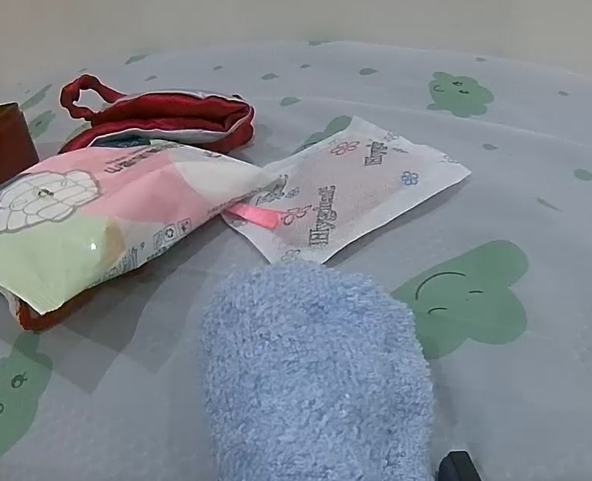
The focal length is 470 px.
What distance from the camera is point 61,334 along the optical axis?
0.567 feet

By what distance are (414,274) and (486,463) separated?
0.259 ft

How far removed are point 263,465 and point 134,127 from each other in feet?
0.619

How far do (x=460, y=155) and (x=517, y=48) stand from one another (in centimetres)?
17.2

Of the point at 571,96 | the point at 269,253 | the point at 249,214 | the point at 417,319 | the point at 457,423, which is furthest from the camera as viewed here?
the point at 571,96

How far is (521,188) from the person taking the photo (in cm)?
21.5

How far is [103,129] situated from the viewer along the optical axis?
0.226 metres

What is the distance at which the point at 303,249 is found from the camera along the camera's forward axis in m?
0.186

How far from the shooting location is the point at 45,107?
445 millimetres

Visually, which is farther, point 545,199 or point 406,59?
point 406,59

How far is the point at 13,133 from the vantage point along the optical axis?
0.979 feet

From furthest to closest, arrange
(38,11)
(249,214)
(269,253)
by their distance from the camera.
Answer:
(38,11), (249,214), (269,253)

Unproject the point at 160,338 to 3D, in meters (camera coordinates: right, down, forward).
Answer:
(-0.050, 0.034, 0.164)

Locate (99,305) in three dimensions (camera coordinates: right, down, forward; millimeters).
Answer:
(-82, 23, 183)

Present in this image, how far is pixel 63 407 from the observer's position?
0.475 feet

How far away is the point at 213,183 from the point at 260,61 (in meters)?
0.245

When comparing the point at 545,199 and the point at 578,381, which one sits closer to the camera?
the point at 578,381

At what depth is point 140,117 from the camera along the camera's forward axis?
231mm

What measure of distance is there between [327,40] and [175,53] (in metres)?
0.171

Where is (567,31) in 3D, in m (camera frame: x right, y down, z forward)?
(0.203, -0.180, 0.305)

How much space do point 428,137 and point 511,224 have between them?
88 mm

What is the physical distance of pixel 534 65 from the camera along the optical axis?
0.335 m

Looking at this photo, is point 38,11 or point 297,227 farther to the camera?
point 38,11
